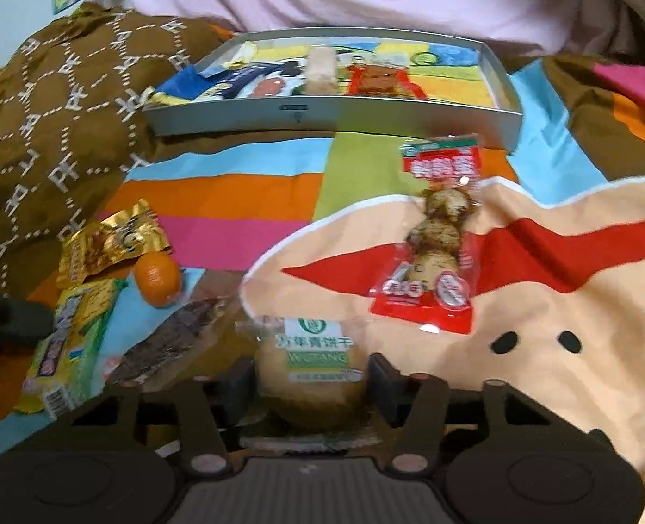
Is the colourful cartoon cloth at (539, 329) more remote from the camera than point (547, 422)? (Y/N)
Y

How far away from the viewer does point (490, 359) sit, in cm? Leave out the unit.
13.4

which one is more distant the round biscuit pack at (311, 366) or point (42, 192)
point (42, 192)

The grey tray at (330, 116) is how far from the camera, in cm? Leave out the unit.
25.5

Which is nearest the camera out of point (196, 508) and the red egg-snack pack at (437, 246)?
point (196, 508)

